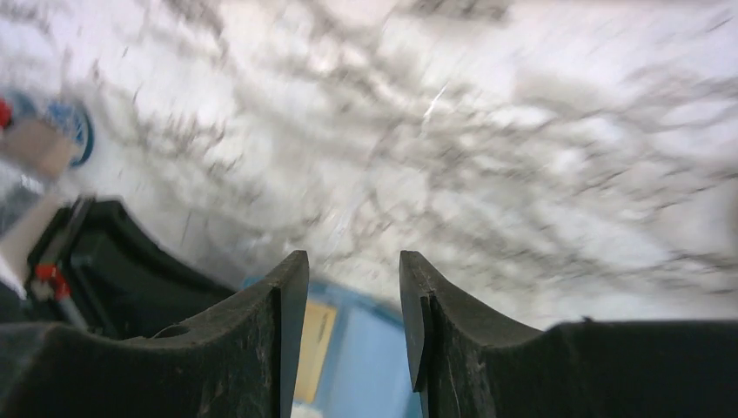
For the spot at pixel (x=502, y=143) versus the spot at pixel (x=287, y=389), the deeper object is the spot at pixel (x=502, y=143).
Along the camera's viewing axis, the spot at pixel (x=50, y=141) is 17 cm out.
Between the spot at pixel (x=217, y=260) and the spot at pixel (x=303, y=40), the greater distance from the camera belongs to the spot at pixel (x=217, y=260).
The image puts the spot at pixel (x=39, y=308) at a depth of 18 cm.
In this image, the depth of the spot at pixel (x=277, y=37) is roughly 27 cm.
The estimated distance from the spot at pixel (x=217, y=260) to the spot at pixel (x=50, y=141) is 16 cm.
The spot at pixel (x=303, y=40) and the spot at pixel (x=39, y=308) are 22 cm apart.
